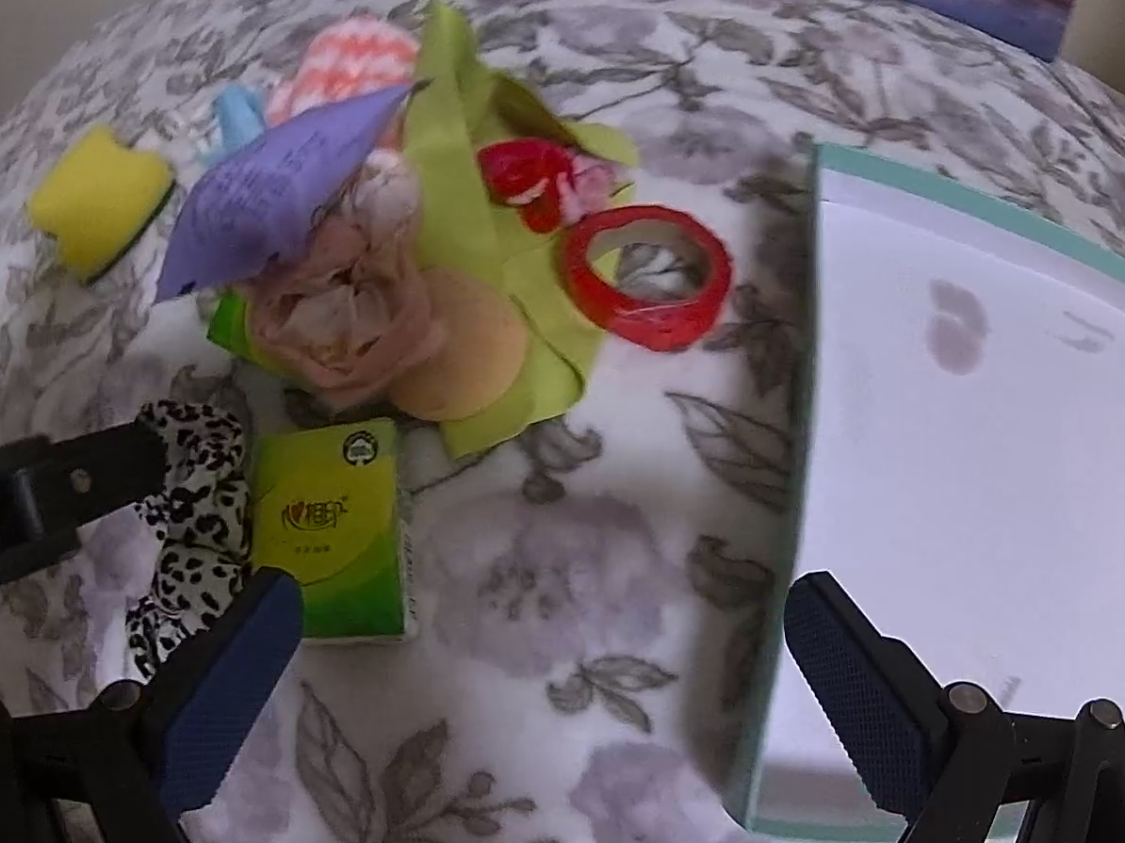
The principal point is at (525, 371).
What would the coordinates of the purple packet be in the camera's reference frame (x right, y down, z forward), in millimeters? (-78, -54, 141)
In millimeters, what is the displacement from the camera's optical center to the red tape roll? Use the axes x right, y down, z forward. (36, -25, 180)
